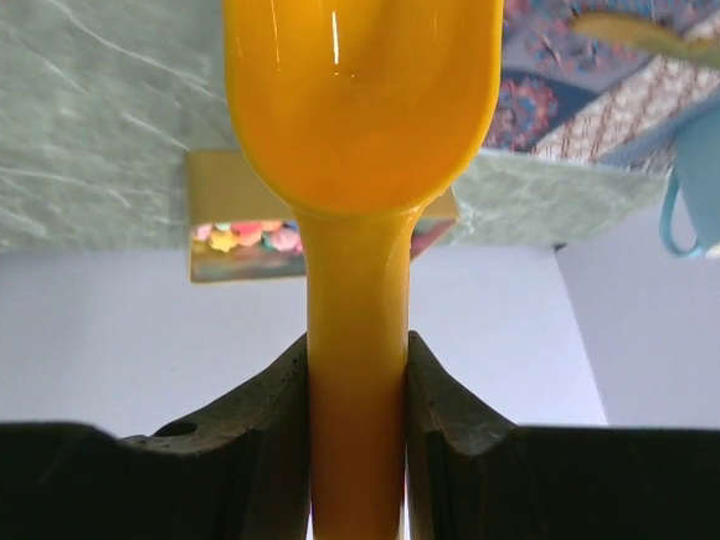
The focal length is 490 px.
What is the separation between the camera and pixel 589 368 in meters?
0.66

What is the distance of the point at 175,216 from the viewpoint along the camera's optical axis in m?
0.38

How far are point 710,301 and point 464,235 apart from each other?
0.29 meters

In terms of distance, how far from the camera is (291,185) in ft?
0.33

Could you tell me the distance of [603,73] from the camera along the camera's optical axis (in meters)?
0.30

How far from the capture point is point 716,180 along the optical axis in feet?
1.17

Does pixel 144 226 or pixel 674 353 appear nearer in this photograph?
pixel 144 226

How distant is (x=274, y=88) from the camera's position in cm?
10.0

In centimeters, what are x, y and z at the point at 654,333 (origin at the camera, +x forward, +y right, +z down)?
(58.3, 36.5, 7.8)

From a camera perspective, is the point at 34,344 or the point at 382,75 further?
the point at 34,344

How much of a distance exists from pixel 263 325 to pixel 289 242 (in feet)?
0.42

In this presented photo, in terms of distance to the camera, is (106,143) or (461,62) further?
(106,143)

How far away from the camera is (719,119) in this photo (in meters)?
0.37

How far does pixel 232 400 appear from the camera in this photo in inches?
3.43

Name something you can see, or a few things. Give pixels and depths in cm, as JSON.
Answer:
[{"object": "orange scoop", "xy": [360, 90], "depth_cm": 10.3}]

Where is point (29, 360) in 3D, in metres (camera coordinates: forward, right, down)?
(0.414, -0.277, 0.076)

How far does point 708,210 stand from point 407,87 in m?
0.36

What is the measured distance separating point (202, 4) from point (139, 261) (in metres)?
0.32
